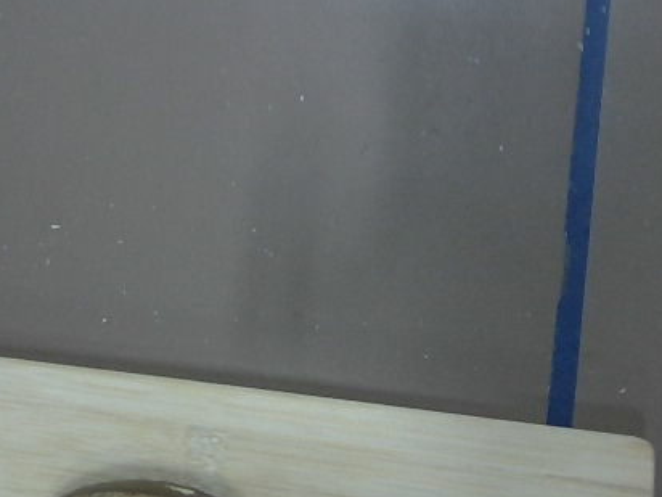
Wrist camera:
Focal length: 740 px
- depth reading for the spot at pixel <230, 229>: 0.334 metres.
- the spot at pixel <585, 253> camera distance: 0.312 metres.
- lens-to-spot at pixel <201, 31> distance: 0.350 metres.
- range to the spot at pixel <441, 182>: 0.325 metres.
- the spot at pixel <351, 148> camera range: 0.332 metres.
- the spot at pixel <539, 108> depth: 0.323 metres.
